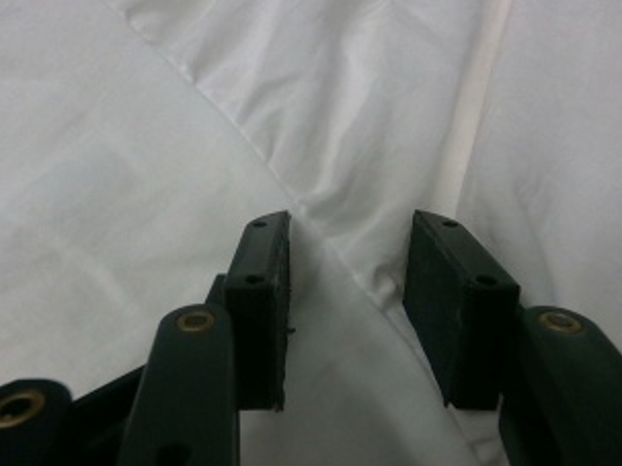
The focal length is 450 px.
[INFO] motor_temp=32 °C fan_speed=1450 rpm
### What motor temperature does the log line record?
32 °C

### I'm wondering how far the fabric at column 354, row 222 is from pixel column 508, row 321. Reply in plain English.
Best guess: 62 millimetres.

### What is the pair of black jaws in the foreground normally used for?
Gripping and holding objects

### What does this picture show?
A black two-fingered gripper is open above white fabric that has folds and a seam running diagonally across it.

### Camera-to-fabric at column 354, row 222 range? Reply in plain English.
129 millimetres.

### How far away from the viewer does pixel column 565, row 343 sit? Reply in plain English.
65 millimetres or so.

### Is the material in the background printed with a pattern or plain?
Plain, with no printed pattern

